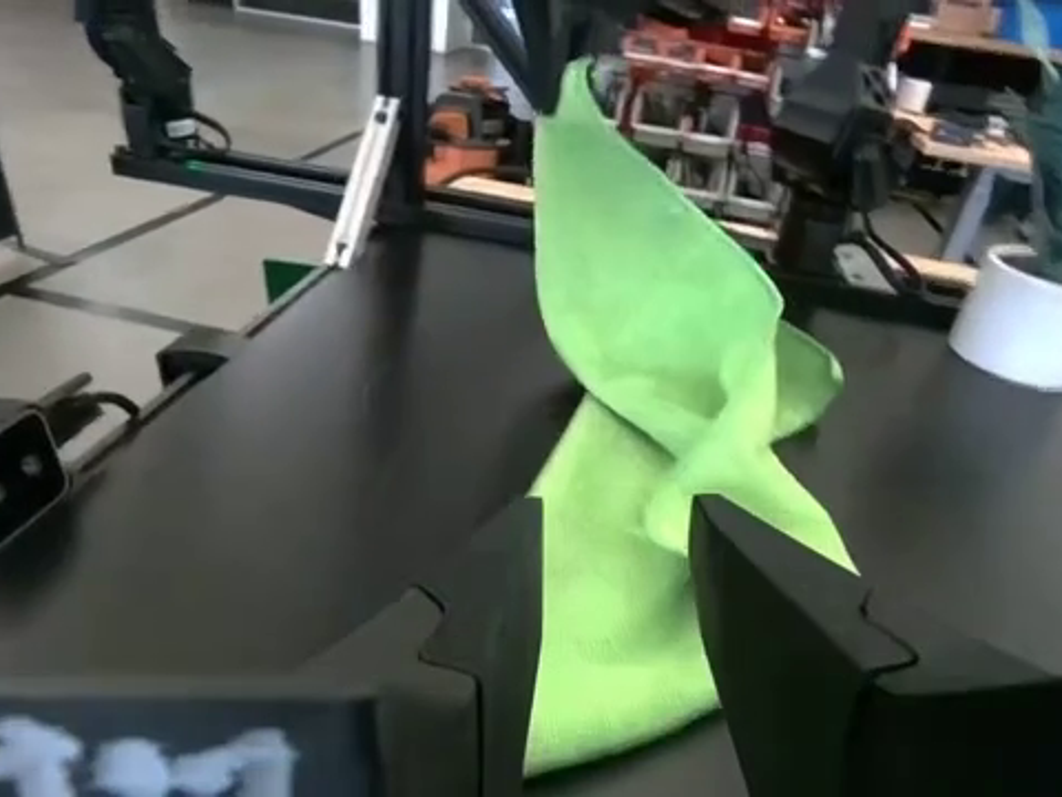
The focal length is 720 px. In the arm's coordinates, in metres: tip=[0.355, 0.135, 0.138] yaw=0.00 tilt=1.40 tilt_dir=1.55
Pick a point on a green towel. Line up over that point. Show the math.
Green towel: at (706, 379)
Going straight down, the gripper lands: below the image
Gap right in the image ~ 0.091 m
Gap up in the image ~ 0.271 m
Image right, in the arm's axes = (cos(yaw), sin(yaw)) = (cos(0.00), sin(0.00)) = (1.000, 0.000)
Image up, in the arm's axes = (-sin(yaw), cos(yaw)) = (0.000, 1.000)
Move = gap right * image right + gap up * image up = 0.091 * (1.000, 0.000) + 0.271 * (0.000, 1.000) = (0.091, 0.271) m
New position = tip + move = (0.355, 0.135) + (0.091, 0.271) = (0.446, 0.406) m
Distance to move = sqrt(0.091**2 + 0.271**2) = 0.286 m
Lined up before the move (within 0.02 m)? 0.286 >= 0.02, so no
